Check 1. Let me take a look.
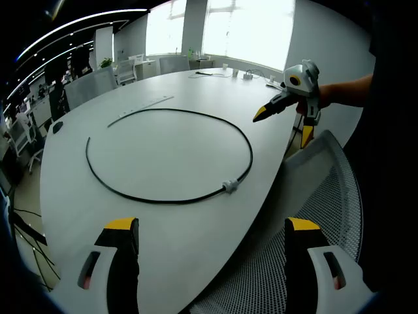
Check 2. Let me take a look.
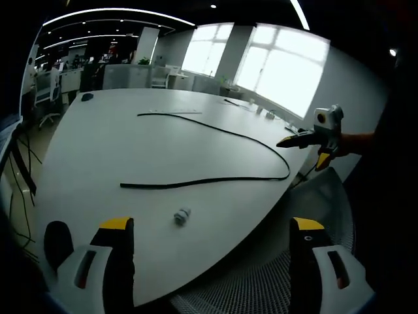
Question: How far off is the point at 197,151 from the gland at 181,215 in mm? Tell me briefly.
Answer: Somewhere around 237 mm.

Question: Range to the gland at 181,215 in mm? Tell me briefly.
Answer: About 220 mm from the camera.

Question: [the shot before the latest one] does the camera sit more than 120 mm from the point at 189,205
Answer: Yes.

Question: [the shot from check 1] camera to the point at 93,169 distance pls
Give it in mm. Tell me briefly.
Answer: Approximately 271 mm.

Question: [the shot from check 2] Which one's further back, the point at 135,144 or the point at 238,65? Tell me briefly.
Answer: The point at 238,65 lies farther out.

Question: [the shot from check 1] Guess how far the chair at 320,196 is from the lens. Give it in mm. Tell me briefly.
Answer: It's roughly 189 mm from the lens.

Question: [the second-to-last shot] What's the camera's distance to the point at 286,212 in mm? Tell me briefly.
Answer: Roughly 236 mm from the viewpoint.

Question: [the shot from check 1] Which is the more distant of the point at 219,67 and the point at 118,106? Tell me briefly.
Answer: The point at 219,67 is further away.

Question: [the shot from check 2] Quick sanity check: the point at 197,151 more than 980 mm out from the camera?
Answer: No.

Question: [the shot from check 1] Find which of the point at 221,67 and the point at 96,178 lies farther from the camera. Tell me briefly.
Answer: The point at 221,67 is the more distant one.

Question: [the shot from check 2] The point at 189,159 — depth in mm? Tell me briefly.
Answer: Maybe 377 mm.

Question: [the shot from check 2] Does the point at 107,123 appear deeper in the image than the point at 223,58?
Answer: No.

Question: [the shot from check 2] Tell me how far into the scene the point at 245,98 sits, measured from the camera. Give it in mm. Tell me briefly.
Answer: Approximately 2750 mm.

